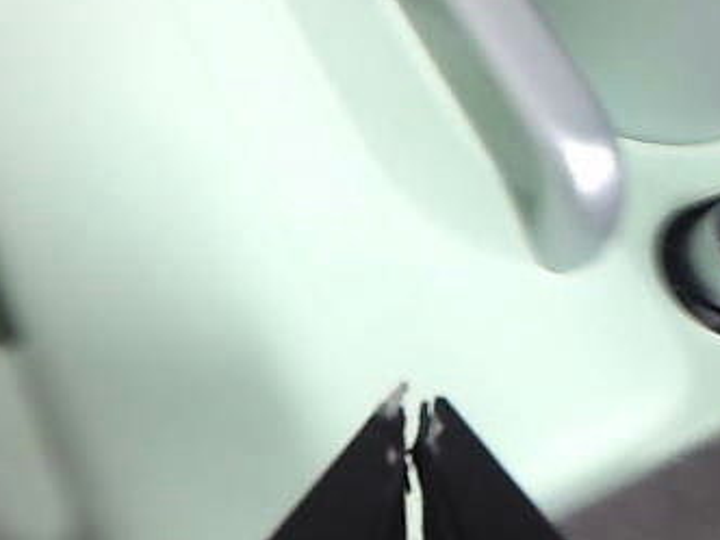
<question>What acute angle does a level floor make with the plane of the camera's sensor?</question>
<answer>29 deg</answer>
